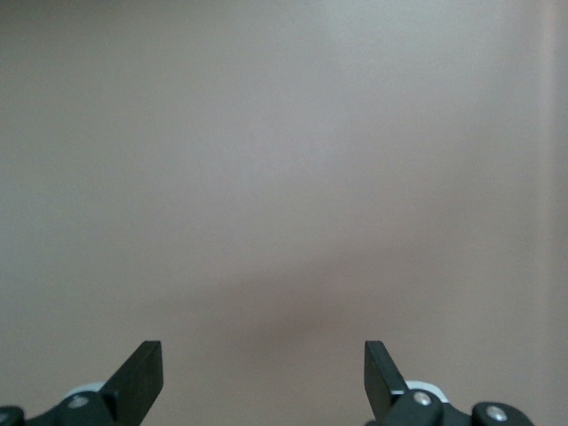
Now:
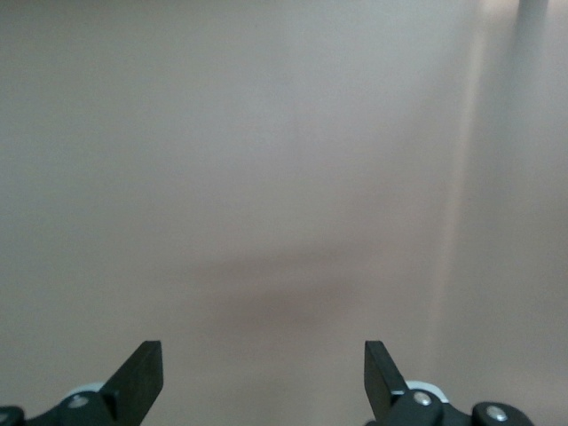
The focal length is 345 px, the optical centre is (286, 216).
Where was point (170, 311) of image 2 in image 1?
[238, 385]
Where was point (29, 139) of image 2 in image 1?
[48, 200]
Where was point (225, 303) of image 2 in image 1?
[304, 365]
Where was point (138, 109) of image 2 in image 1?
[172, 145]
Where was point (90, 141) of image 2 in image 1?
[119, 191]
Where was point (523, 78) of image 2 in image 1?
out of view
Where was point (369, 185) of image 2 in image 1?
[457, 195]
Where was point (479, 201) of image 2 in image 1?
out of view
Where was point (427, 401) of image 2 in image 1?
on the gripper
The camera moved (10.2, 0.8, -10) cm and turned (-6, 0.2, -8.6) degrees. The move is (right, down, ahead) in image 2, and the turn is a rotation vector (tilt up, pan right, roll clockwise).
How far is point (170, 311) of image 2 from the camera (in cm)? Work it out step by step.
In image 1: (238, 385)
Lens distortion: small
With the camera's turn undone = (238, 385) rotated by (6, -0.2, 8.6) degrees = (218, 334)
Parallax in x = 218 − 170 = 48 px
Pixels from centre = 218 − 286 = -68 px
Depth = (focal length × move right − pixels from centre × move ahead) ÷ parallax = (345 × 10.2 − (-68) × (-10)) ÷ 48 = (3519 − 680) ÷ 48 = 2839 ÷ 48 = 59.1 cm
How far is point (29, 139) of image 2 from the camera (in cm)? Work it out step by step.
In image 1: (48, 200)
Lens distortion: small
With the camera's turn undone = (48, 200) rotated by (6, -0.2, 8.6) degrees = (50, 127)
Parallax in x = 50 − 29 = 21 px
Pixels from centre = 50 − 286 = -236 px
Depth = (focal length × move right − pixels from centre × move ahead) ÷ parallax = (345 × 10.2 − (-236) × (-10)) ÷ 21 = (3519 − 2360) ÷ 21 = 1159 ÷ 21 = 55.2 cm
